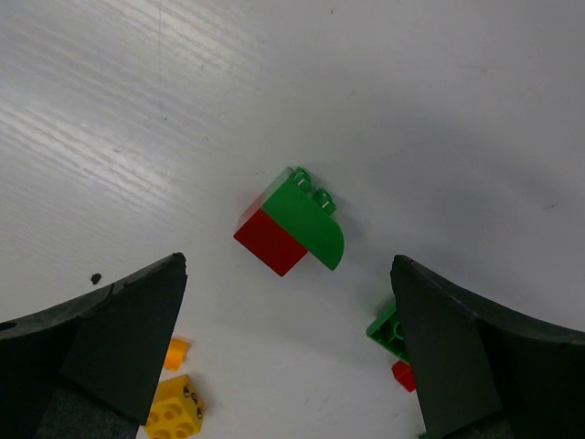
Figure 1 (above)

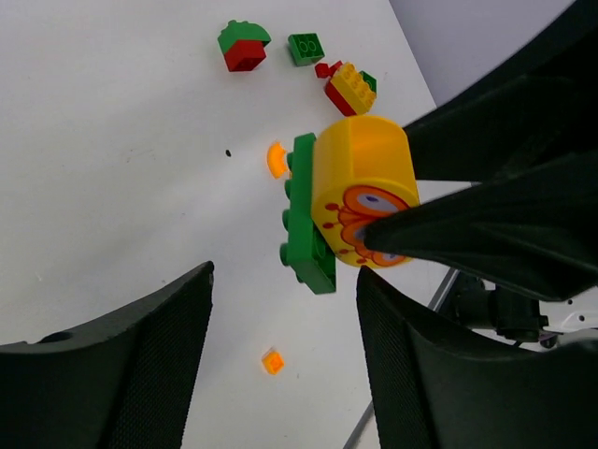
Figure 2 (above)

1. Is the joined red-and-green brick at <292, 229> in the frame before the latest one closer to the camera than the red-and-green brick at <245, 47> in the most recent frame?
yes
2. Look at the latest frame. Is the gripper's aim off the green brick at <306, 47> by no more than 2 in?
no
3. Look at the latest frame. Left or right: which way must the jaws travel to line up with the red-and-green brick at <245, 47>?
left
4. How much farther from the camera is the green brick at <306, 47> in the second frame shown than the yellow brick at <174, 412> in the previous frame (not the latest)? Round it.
9 in
